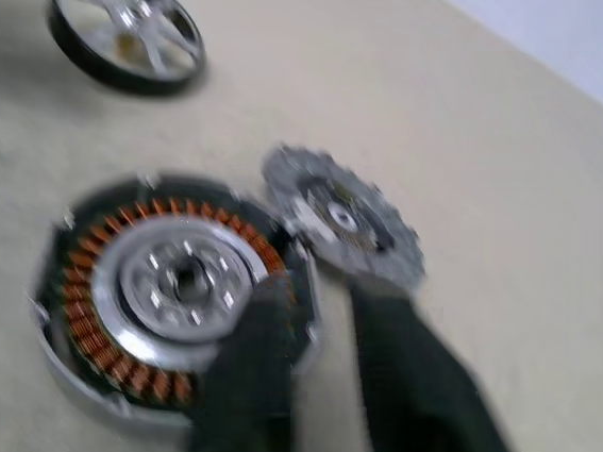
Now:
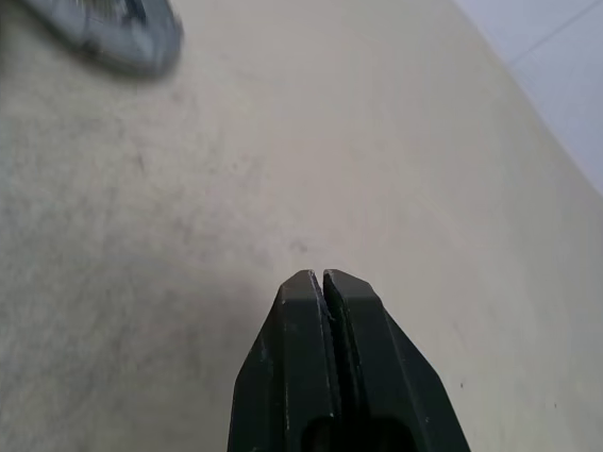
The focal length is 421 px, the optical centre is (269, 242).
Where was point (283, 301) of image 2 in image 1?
on the gripper
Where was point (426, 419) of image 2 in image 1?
on the gripper
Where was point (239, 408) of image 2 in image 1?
on the gripper
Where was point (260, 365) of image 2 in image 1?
on the gripper
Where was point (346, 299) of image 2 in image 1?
on the gripper
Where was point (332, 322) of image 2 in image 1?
on the gripper
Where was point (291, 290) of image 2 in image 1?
on the gripper
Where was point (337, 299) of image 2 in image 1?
on the gripper
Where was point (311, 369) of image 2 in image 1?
on the gripper
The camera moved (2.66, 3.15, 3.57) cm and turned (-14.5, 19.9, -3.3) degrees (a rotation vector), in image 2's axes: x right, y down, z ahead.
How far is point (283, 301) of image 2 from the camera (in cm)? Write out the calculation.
Match in image 1: it moves with the camera, so can't triangulate
Depth ≈ 7.6 cm
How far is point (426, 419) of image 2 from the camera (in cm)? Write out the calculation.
Match in image 1: it moves with the camera, so can't triangulate
Depth ≈ 5.8 cm
